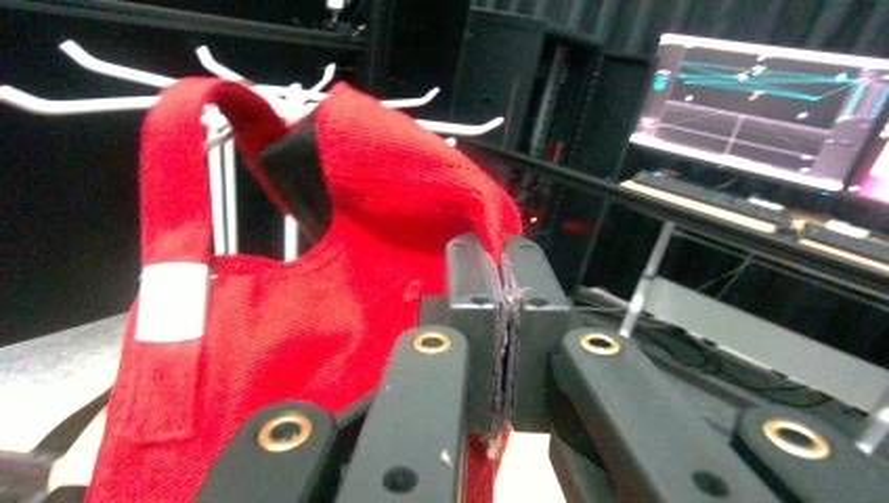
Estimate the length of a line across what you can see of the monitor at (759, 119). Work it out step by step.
Actual size ≈ 35.2 cm
Opposite edges: (749, 171), (774, 47)
Size in pixels = √((774 - 749)² + (171 - 47)²) = 126 px
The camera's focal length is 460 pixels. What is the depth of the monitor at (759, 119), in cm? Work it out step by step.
Depth = focal length × actual size / size in pixels = 460 × 35.2 / 126 = 128.5 cm
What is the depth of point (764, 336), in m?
1.516
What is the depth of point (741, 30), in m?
1.694
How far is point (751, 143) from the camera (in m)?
1.378
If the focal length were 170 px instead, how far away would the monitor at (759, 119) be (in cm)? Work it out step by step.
Depth = focal length × actual size / size in pixels = 170 × 35.2 / 126 = 47.5 cm
